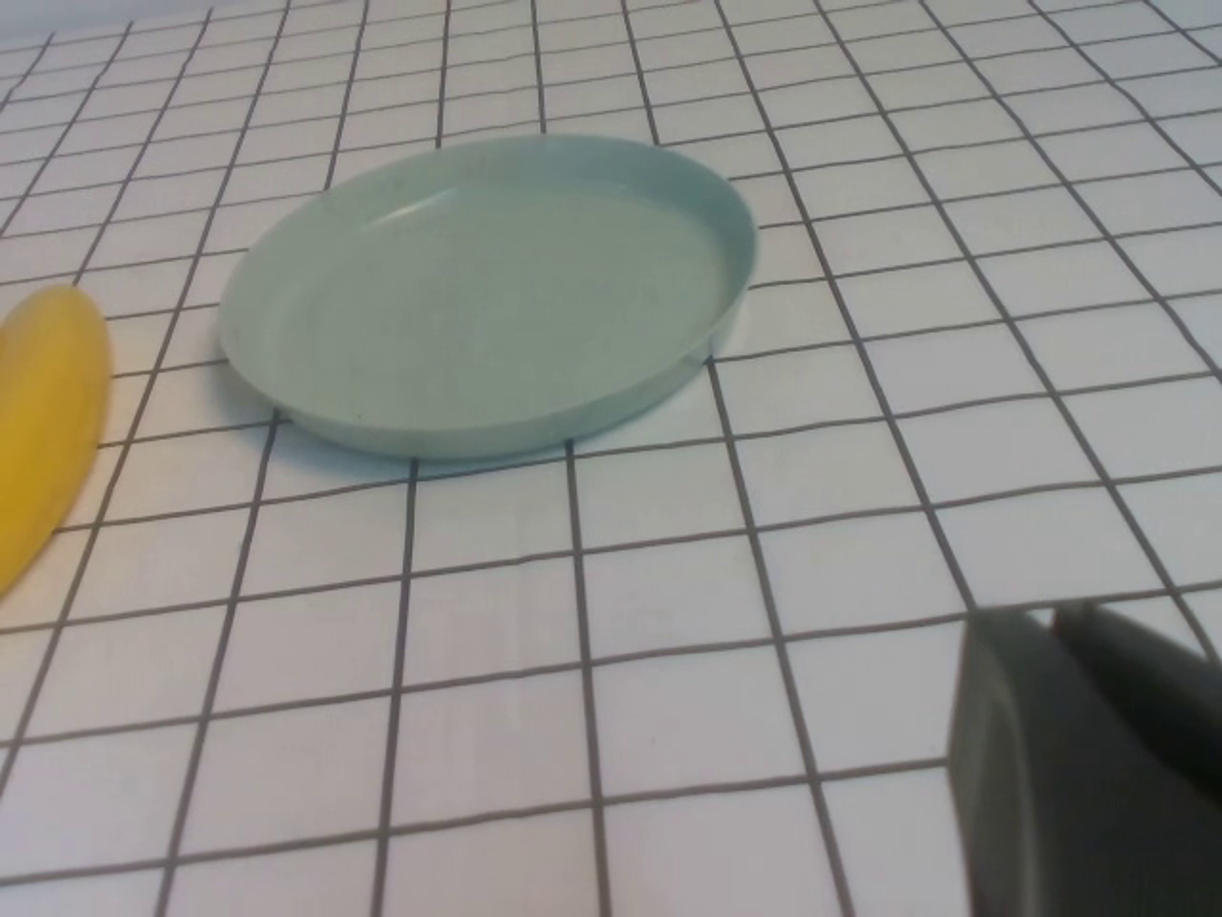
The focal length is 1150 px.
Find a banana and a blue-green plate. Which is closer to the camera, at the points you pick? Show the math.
Banana: at (52, 339), depth ≈ 37.7 cm
Blue-green plate: at (493, 297), depth ≈ 41.8 cm
Compare the depths: 37.7 < 41.8
Closer: banana
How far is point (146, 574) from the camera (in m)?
0.339
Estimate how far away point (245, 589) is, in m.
0.330
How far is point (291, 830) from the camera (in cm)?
26.9
